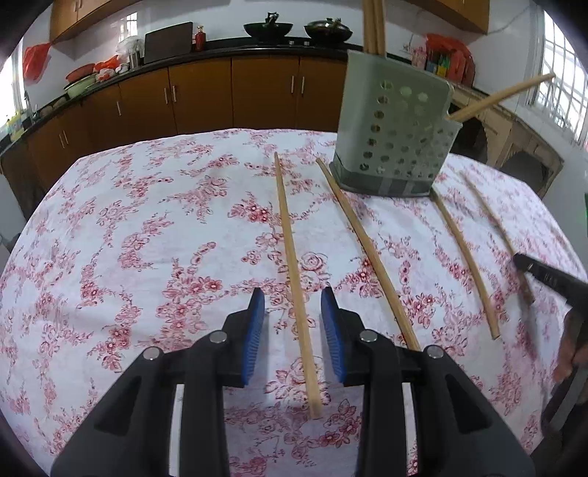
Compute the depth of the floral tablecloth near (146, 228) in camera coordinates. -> 18 centimeters
